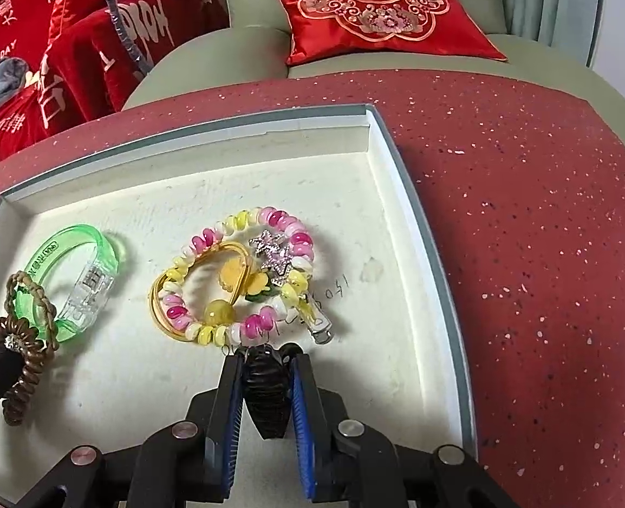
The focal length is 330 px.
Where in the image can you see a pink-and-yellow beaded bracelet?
(273, 219)

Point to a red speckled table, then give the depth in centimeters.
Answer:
(544, 238), 16.5 centimeters

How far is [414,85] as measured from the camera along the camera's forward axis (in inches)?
10.18

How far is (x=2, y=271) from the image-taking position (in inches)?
6.80

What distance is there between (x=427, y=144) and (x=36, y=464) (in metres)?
0.306

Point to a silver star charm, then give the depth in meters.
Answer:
(273, 252), 0.148 meters

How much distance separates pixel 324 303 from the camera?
14.7cm

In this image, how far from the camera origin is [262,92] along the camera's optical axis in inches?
10.53

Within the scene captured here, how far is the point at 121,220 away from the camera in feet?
0.610

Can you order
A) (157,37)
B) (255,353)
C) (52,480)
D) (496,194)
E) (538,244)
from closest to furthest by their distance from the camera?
(52,480), (255,353), (538,244), (496,194), (157,37)

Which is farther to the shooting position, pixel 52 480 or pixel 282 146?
pixel 282 146

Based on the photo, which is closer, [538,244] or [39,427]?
[39,427]

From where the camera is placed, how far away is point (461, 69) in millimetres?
453

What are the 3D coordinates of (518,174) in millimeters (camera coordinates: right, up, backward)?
(144, 57, -194)

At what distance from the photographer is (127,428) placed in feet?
0.377

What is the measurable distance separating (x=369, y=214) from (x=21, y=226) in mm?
271

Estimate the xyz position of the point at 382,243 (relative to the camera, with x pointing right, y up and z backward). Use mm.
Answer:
(35, 6, -165)

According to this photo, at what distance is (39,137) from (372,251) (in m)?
0.838

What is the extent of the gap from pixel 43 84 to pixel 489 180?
0.755 metres

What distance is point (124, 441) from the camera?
0.365ft
